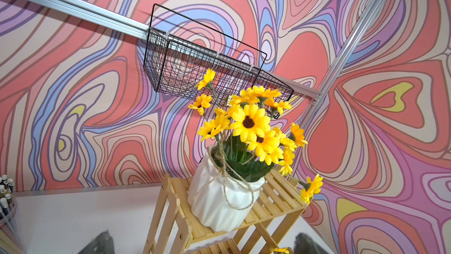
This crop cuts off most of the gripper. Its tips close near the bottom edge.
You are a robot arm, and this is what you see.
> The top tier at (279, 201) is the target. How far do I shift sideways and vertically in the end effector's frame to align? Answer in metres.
It's 0.151 m right and 0.166 m down in the gripper's frame.
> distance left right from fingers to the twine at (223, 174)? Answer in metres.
Roughly 0.027 m right.
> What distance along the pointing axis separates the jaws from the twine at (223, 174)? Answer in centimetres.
Roughly 10.9 cm ahead of the tips.
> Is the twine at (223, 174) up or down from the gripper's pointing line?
In the gripper frame, the vertical direction toward the twine at (223, 174) is down.
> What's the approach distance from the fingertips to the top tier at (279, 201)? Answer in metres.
Something like 0.196 m.
